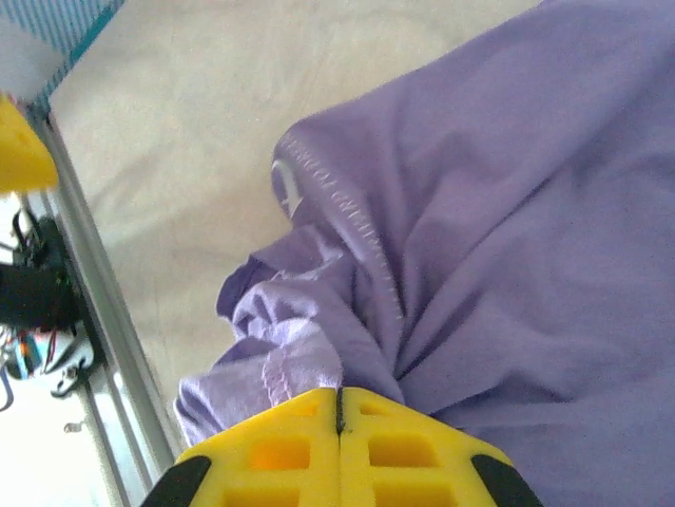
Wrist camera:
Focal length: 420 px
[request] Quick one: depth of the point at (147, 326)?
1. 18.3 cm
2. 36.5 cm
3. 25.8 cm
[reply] 2. 36.5 cm
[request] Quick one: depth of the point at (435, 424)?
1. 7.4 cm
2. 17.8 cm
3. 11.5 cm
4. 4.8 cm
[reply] 1. 7.4 cm
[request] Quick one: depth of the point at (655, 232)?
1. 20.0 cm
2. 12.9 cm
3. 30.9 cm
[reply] 1. 20.0 cm
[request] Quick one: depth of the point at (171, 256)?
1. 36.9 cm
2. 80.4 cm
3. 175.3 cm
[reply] 1. 36.9 cm
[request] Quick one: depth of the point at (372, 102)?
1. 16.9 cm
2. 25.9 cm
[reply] 2. 25.9 cm
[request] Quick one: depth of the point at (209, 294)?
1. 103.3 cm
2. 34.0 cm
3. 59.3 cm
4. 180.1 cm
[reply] 2. 34.0 cm
